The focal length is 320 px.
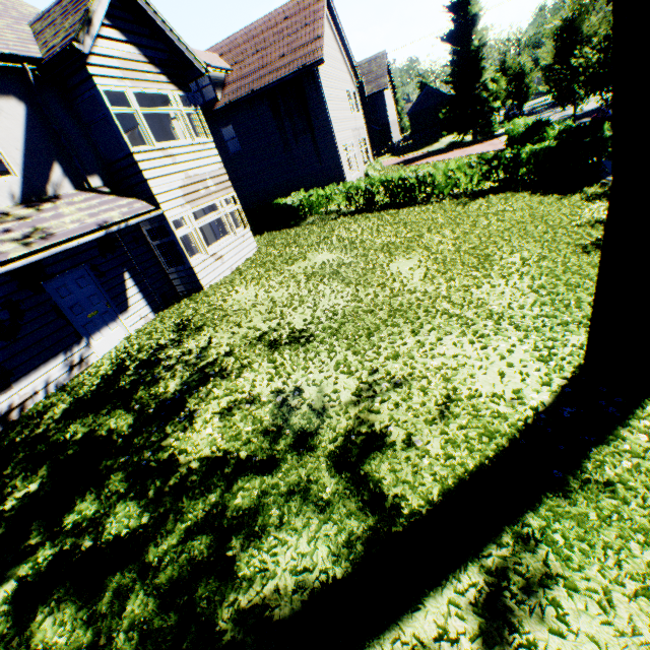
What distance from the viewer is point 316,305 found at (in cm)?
837

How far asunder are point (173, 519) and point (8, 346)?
20.3 feet

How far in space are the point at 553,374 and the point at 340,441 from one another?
3.33 m

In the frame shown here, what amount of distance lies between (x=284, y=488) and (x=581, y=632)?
2925 millimetres

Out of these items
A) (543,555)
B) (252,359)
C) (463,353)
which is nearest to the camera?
(543,555)

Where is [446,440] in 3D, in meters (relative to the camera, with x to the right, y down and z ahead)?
(1.56, 1.48, 4.18)

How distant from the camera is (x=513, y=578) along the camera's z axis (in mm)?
2809

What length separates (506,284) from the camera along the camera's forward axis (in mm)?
7383

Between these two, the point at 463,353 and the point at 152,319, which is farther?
the point at 152,319

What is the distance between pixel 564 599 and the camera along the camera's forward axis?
269cm

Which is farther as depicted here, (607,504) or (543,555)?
(607,504)

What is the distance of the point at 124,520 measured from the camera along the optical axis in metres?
4.07

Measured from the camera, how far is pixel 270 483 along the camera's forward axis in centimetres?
410

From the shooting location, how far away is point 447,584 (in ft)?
9.39

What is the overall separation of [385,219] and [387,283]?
6.49 m

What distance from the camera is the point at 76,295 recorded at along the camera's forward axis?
333 inches

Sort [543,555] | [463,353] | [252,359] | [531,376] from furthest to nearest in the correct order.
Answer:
1. [252,359]
2. [463,353]
3. [531,376]
4. [543,555]

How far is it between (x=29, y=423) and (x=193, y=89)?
22476 mm

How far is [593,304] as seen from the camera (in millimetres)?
4316

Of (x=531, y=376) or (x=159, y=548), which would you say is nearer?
(x=159, y=548)

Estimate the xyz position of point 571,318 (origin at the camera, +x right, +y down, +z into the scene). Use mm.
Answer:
(4523, -121, 5969)

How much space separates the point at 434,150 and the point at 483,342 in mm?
36864

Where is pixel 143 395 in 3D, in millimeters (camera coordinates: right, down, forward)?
(-3658, 1424, 6559)
